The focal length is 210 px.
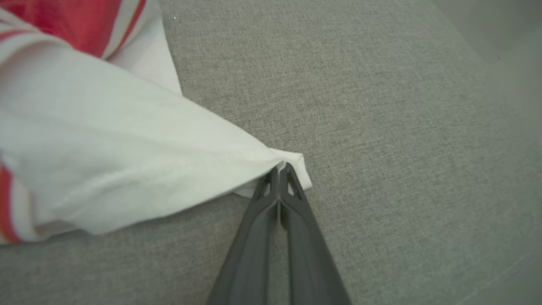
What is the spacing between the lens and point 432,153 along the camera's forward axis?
0.356ft

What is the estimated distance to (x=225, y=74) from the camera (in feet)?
0.35

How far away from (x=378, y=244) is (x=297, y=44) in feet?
0.37

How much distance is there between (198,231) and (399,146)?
0.342 ft

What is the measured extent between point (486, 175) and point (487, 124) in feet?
0.12

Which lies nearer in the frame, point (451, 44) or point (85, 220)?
point (85, 220)

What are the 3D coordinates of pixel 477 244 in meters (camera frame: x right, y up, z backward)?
(0.099, -0.044, -0.095)

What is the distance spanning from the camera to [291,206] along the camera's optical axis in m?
0.07

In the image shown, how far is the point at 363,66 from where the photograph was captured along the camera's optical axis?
0.405 feet

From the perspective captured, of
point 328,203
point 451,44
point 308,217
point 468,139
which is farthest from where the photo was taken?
point 451,44

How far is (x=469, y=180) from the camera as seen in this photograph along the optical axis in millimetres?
106

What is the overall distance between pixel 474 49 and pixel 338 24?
0.379 ft

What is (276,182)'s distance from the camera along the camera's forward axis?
0.08 m

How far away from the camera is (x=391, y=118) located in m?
0.11

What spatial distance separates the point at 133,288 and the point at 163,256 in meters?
0.01

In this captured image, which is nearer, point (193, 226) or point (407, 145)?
point (193, 226)

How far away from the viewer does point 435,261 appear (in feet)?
0.29

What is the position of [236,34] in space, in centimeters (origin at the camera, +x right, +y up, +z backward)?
(-1.9, 6.7, -11.7)

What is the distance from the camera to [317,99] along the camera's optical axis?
109mm

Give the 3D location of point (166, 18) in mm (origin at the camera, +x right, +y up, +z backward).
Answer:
(-58, 75, -114)

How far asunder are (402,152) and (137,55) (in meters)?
0.14

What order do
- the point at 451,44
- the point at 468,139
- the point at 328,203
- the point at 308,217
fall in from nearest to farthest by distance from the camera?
the point at 308,217 → the point at 328,203 → the point at 468,139 → the point at 451,44

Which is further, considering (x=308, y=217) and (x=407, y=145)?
(x=407, y=145)
